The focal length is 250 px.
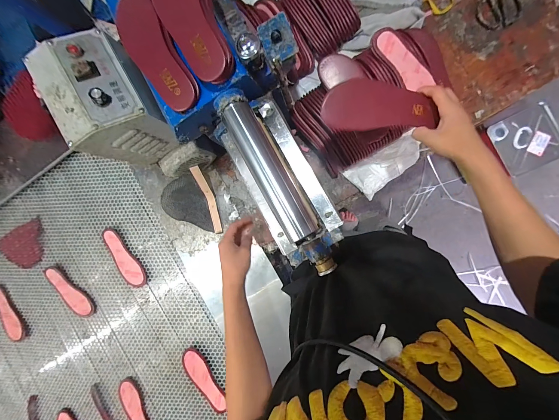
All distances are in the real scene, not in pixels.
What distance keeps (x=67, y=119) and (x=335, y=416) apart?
1.842 feet

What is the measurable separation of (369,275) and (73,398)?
1.206 metres

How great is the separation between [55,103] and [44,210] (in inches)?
25.86

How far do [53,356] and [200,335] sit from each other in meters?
0.561

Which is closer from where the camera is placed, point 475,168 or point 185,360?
point 475,168

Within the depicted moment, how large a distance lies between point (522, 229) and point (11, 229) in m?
1.417

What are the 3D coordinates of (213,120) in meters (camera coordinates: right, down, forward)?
(-0.125, -0.169, 0.469)

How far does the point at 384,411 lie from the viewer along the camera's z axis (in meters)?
0.185

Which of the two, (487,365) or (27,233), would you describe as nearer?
(487,365)

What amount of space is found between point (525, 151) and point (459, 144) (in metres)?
0.995

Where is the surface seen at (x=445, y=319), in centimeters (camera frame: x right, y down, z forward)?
(15.5, 10.2, 23.1)

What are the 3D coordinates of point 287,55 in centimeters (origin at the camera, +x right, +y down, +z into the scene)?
(1.6, -29.8, 47.9)

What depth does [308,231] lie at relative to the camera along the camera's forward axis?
0.404m

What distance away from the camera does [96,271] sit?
2.881 ft

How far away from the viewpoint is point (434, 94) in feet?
1.384

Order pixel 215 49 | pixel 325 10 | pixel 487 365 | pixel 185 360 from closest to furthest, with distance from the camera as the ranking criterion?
pixel 487 365, pixel 215 49, pixel 325 10, pixel 185 360

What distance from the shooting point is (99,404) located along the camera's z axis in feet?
2.910

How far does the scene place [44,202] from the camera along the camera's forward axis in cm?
87.5

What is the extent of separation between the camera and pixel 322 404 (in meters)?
0.212

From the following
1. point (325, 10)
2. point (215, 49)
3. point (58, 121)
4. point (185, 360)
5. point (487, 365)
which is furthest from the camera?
point (185, 360)

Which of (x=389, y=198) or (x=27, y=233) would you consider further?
(x=389, y=198)

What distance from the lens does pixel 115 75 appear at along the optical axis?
1.469ft

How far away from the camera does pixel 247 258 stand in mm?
497
